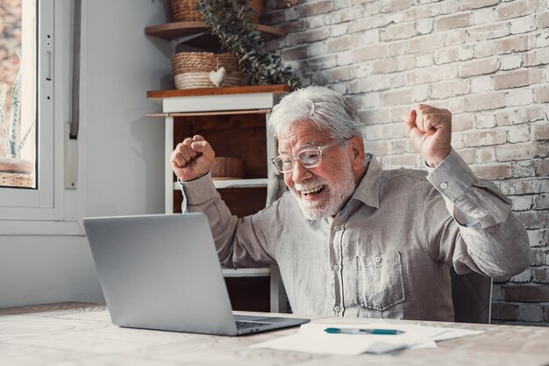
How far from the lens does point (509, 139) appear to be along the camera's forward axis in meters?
2.63

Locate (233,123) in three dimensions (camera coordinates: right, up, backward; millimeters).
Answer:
(-193, 283, -3209)

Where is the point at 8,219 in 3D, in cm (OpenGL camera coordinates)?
(-103, -14, -262)

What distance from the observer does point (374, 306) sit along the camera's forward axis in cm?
217

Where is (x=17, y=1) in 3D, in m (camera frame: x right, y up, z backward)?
(-1.04, 0.74, -2.75)

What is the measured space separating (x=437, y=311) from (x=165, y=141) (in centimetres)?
155

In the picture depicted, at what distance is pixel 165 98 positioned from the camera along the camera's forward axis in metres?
3.02

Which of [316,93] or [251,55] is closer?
[316,93]

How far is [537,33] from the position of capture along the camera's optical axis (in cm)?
259

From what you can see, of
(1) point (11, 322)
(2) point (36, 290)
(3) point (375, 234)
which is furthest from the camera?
(2) point (36, 290)

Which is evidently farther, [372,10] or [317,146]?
[372,10]

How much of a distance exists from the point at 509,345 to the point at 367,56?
1999mm

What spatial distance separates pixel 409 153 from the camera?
113 inches

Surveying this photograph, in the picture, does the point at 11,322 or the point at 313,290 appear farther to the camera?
the point at 313,290

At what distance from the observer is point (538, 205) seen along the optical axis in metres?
2.58

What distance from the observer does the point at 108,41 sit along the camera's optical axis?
3.06 meters

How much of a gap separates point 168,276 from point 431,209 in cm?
103

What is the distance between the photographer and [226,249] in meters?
2.60

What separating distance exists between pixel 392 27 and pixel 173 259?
1.90 metres

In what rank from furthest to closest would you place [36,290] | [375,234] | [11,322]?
[36,290] → [375,234] → [11,322]

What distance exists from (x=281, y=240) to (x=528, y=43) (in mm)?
1219

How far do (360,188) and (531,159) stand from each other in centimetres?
76

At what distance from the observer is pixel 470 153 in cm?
272
